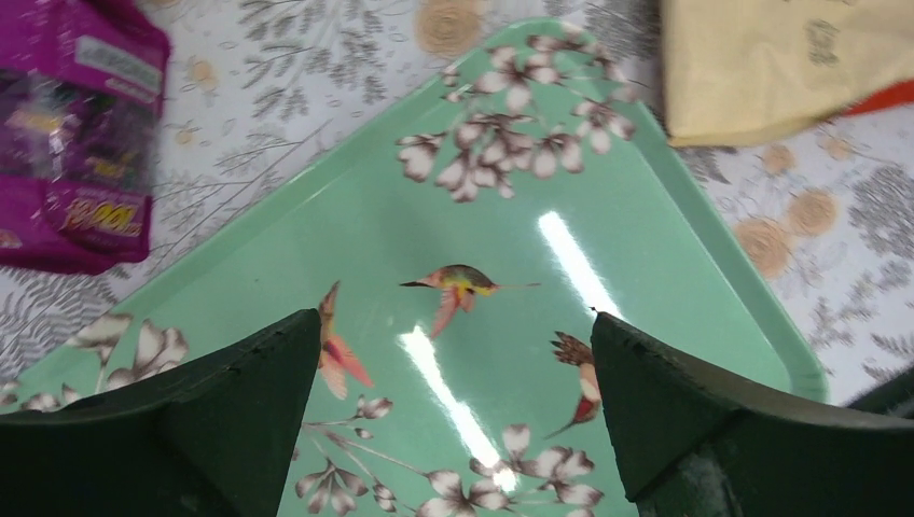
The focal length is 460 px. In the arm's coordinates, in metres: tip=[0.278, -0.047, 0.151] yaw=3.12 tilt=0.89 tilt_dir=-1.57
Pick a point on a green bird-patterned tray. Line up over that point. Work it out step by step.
Green bird-patterned tray: pixel (506, 210)
Spot straight below the gripper: (460, 297)
Offset right in the image ≈ 0.028 m
Offset up in the image ≈ 0.053 m
Image right, in the arm's axes = (cos(yaw), sin(yaw)) = (cos(3.12), sin(3.12)) = (-1.000, 0.022)
Image up, in the arm's axes = (-sin(yaw), cos(yaw)) = (-0.022, -1.000)
Move = offset right * image right + offset up * image up = 0.028 * (-1.000, 0.022) + 0.053 * (-0.022, -1.000) = (-0.029, -0.052) m
Target = tip + move = (0.278, -0.047) + (-0.029, -0.052) = (0.249, -0.099) m
Distance to move = sqrt((-0.029)^2 + (-0.052)^2) = 0.060 m
Already lined up (within 0.02 m)? 0.060 >= 0.02, so no
